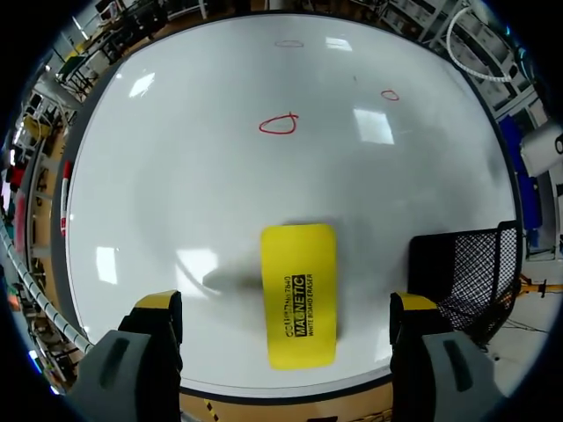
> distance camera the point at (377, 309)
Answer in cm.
13.6 cm
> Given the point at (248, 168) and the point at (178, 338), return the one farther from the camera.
the point at (248, 168)
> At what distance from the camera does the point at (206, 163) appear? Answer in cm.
14.9 cm
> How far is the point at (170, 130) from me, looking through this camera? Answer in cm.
15.4 cm
